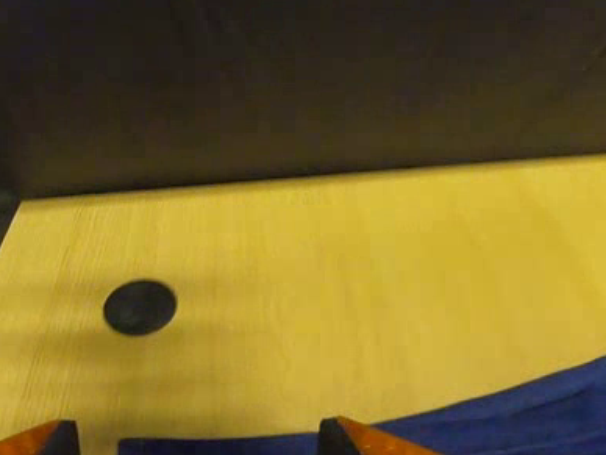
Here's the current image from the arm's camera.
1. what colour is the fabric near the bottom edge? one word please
blue
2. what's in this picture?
a yellowish wooden tabletop with a round black spot, some blue fabric along the bottom edge, orange and black gripper tips, and a dark panel behind.
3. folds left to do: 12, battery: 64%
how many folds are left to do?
there are 12 folds left to do.
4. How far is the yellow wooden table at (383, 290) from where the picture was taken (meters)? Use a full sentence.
From where the picture was taken, the yellow wooden table at (383, 290) is about 0.347 m away.
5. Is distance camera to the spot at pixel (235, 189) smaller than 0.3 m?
no
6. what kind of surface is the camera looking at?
a light wooden tabletop
